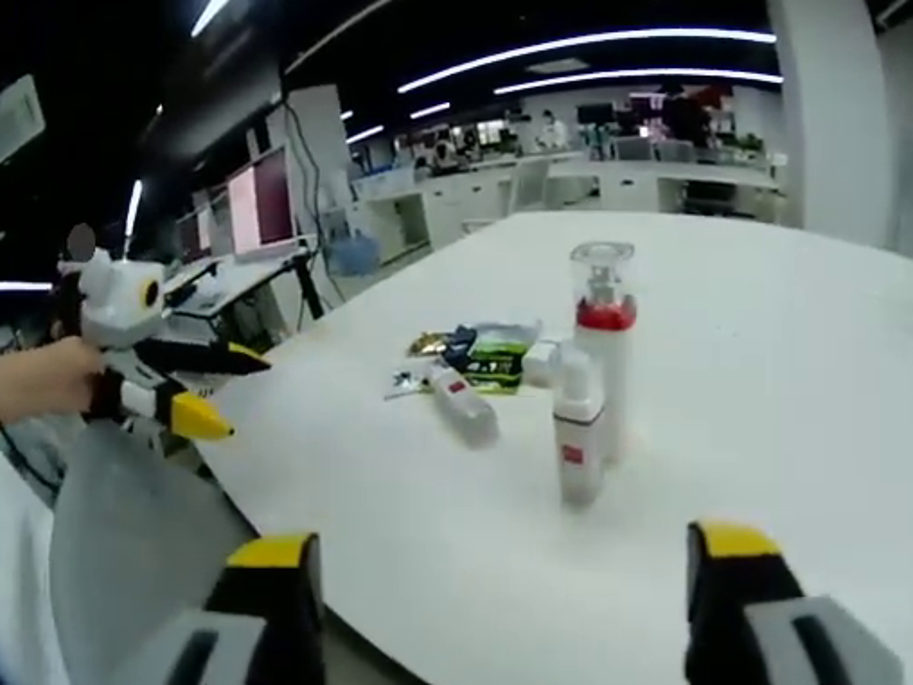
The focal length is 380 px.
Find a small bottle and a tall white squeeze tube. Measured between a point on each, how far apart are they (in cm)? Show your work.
Small bottle: pixel (581, 430), depth ≈ 22.1 cm
Tall white squeeze tube: pixel (604, 299), depth ≈ 22.8 cm
Difference across the image ≈ 8.2 cm
Depth difference = 22.8 − 22.1 = 0.7 cm
Total distance = √(difference across the image² + depth difference²) = √(8.2² + 0.7²) = 8.2 cm
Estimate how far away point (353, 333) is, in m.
0.594
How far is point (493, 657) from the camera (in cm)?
17.1
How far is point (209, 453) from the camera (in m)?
0.370
